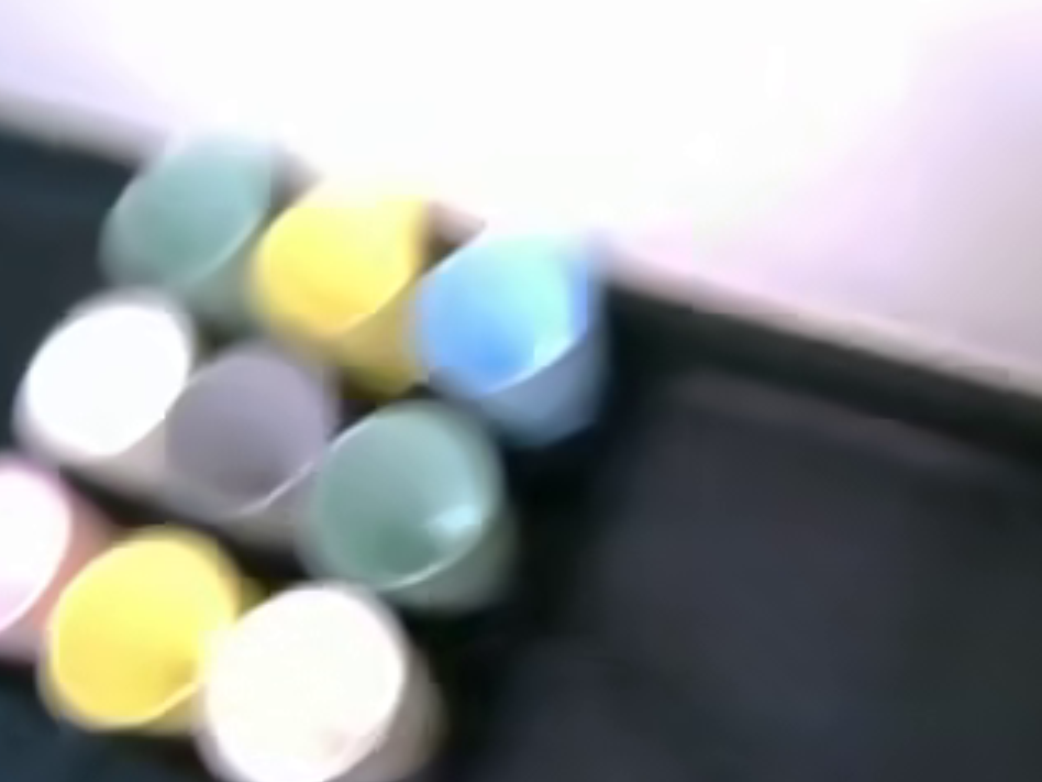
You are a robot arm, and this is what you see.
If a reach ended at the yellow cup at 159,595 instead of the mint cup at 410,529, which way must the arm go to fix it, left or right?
Right.
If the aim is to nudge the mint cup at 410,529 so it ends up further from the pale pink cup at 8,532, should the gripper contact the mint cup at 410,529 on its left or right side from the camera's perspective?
Left.
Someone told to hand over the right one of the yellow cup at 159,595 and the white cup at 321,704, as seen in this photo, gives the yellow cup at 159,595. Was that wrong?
Yes.
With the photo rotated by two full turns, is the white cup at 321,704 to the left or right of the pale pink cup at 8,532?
Right.
